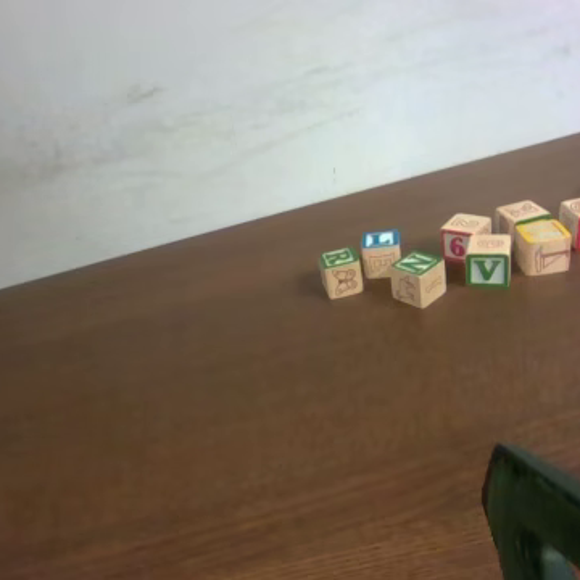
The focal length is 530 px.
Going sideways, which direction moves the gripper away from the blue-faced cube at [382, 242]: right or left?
left
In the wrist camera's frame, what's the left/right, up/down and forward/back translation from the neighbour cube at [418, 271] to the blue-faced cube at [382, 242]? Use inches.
left by 0.5, up by 1.0, forward by 1.9
